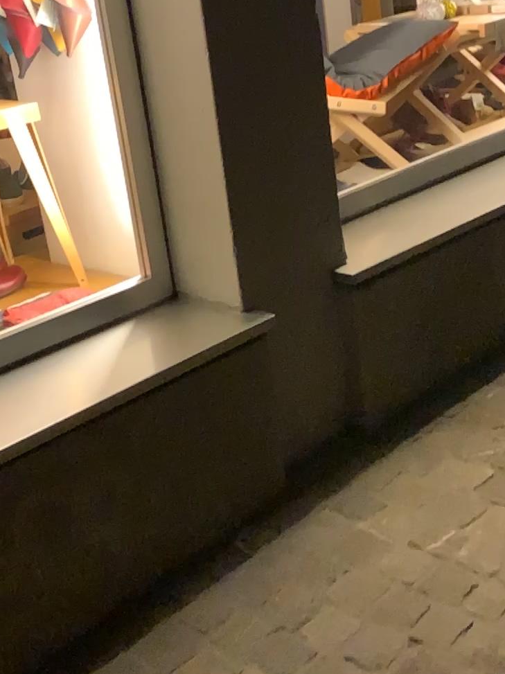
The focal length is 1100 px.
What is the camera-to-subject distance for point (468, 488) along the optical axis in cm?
245

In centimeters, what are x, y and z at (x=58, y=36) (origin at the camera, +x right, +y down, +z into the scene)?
(-46, -71, 257)

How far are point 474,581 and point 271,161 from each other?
38.3 inches

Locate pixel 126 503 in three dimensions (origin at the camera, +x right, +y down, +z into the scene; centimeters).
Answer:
(-25, 33, 219)

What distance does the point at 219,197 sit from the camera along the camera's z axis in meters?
2.33

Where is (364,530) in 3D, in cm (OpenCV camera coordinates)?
(24, 41, 235)

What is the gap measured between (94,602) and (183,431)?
14.8 inches

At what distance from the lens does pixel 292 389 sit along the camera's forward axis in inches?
100

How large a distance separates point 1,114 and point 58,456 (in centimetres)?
96

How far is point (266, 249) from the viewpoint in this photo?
2.44m

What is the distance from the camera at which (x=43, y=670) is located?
81.4 inches

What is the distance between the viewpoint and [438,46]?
343 centimetres

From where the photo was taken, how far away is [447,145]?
337cm

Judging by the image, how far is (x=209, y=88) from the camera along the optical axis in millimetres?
2232

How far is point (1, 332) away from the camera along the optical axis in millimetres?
2346
